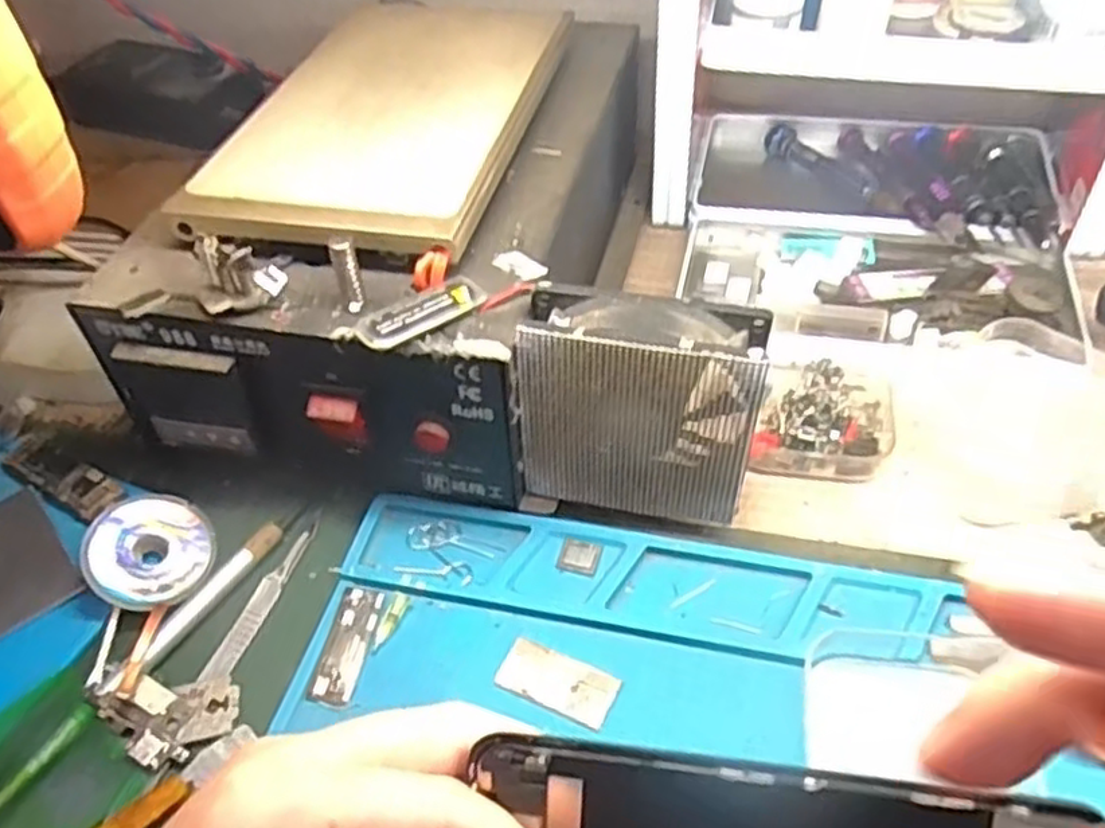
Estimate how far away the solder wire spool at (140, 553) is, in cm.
32.3
